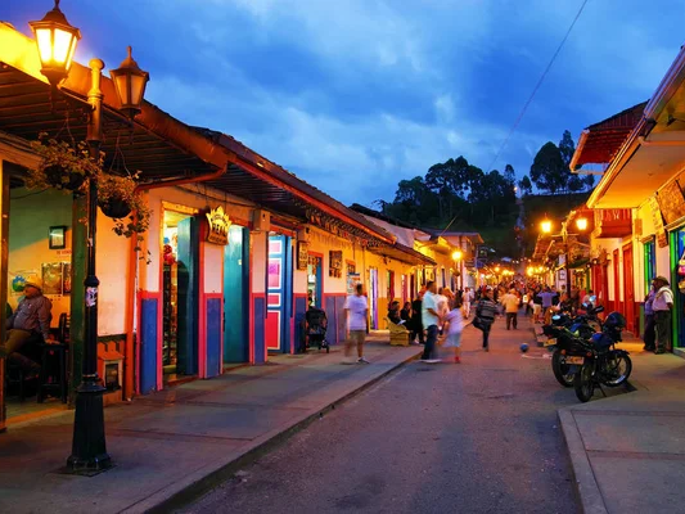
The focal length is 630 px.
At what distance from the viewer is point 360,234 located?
18.6 meters

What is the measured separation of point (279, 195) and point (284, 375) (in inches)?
132

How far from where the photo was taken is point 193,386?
10220 millimetres

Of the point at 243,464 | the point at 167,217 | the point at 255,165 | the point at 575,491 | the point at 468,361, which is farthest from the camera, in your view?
the point at 468,361

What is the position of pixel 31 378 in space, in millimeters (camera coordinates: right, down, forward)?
(-4411, 1723, 9033)

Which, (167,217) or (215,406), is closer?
(215,406)

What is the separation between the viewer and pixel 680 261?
44.1 ft

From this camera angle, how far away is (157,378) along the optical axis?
31.9 feet

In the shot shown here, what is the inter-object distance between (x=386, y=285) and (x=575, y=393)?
55.8ft

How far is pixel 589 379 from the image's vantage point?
9.09 meters

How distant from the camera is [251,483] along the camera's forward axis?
5.65 m

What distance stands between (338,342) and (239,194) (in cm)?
813

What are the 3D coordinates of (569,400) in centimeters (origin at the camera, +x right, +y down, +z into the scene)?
(340, 214, 937)

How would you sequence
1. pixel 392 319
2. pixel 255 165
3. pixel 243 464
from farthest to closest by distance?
pixel 392 319
pixel 255 165
pixel 243 464

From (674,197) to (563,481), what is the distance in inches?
370

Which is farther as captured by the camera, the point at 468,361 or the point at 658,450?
the point at 468,361

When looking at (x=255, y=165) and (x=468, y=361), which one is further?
(x=468, y=361)

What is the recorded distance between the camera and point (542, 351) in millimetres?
16898

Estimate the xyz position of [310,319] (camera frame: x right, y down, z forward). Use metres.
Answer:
(-0.81, 1.58, 15.96)

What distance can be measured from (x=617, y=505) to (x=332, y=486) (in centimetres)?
232

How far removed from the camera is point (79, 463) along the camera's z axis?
547 centimetres

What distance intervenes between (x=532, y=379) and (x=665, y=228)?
17.6 feet

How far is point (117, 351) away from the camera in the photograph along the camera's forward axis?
8.77 metres
